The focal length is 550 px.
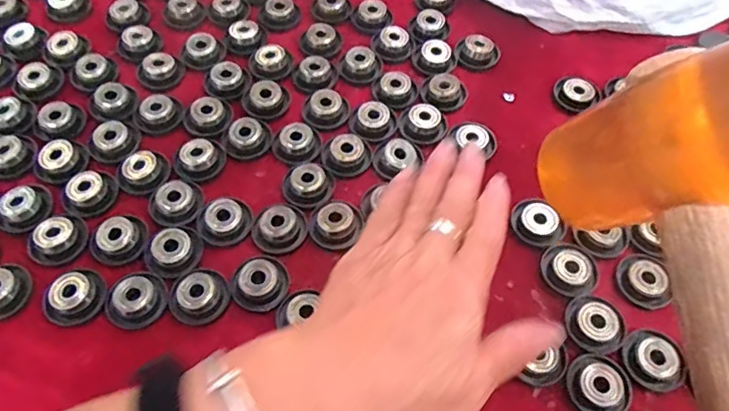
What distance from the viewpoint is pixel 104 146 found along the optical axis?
357 mm

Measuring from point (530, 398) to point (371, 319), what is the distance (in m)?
0.115

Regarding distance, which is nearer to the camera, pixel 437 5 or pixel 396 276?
pixel 396 276

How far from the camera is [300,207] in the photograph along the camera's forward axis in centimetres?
34.5

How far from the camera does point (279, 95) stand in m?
0.385

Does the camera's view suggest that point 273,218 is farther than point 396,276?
Yes

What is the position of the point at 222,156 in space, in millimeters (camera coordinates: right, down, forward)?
(-93, -32, 360)

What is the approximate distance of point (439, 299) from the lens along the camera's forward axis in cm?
24.3

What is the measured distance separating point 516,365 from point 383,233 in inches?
3.46

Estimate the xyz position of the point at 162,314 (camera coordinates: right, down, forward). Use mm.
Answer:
(-113, 61, 305)

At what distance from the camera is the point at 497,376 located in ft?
0.793

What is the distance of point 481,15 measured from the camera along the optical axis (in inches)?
17.41

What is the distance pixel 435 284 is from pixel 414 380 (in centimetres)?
4.4

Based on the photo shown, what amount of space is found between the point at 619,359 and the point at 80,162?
34.7 centimetres

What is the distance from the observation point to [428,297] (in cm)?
24.3

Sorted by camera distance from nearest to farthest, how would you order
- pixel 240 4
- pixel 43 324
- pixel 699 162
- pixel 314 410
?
pixel 699 162, pixel 314 410, pixel 43 324, pixel 240 4

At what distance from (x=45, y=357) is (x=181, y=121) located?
17.0 centimetres

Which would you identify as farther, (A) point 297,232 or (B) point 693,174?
(A) point 297,232

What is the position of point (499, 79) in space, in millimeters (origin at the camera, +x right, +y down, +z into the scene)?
(101, -94, 411)

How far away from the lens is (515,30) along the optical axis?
439 mm

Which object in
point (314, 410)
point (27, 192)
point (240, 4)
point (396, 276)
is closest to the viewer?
point (314, 410)

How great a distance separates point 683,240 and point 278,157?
0.820ft

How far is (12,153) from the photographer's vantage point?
35.3cm
